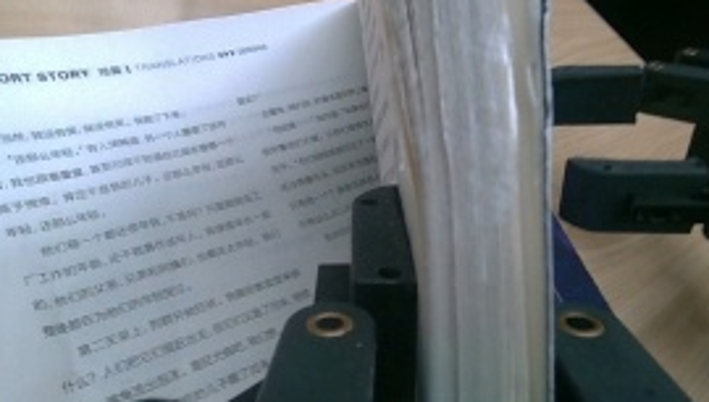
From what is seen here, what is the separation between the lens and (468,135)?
69 millimetres

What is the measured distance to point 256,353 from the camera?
0.513ft

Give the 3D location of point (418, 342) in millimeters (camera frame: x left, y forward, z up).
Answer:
(-9, 76, -19)

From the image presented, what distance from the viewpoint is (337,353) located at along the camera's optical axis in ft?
0.222

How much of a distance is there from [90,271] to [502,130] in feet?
0.406

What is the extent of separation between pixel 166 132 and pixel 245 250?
49 millimetres

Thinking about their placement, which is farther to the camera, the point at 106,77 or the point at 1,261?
the point at 106,77

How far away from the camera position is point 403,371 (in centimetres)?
7.7

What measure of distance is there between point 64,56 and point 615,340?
0.186 m

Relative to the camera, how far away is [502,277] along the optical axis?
68mm

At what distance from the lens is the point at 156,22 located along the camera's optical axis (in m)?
0.220

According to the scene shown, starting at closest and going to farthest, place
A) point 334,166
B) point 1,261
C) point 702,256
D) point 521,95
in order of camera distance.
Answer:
point 521,95
point 1,261
point 334,166
point 702,256

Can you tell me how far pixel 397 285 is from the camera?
7.7 centimetres

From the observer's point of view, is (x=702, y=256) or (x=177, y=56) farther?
(x=702, y=256)

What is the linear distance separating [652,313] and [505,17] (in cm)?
24.6

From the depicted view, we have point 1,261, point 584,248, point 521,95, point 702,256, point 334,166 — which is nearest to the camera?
point 521,95

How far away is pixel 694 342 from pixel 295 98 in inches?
8.66

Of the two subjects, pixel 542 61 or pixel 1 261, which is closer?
pixel 542 61

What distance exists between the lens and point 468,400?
68mm

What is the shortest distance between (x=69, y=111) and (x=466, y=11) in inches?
5.83

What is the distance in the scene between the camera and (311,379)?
63 millimetres

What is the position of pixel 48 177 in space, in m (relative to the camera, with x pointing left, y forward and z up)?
(0.087, 0.162, 0.007)

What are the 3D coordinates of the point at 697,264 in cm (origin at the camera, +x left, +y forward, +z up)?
(-19.2, 31.5, -3.5)
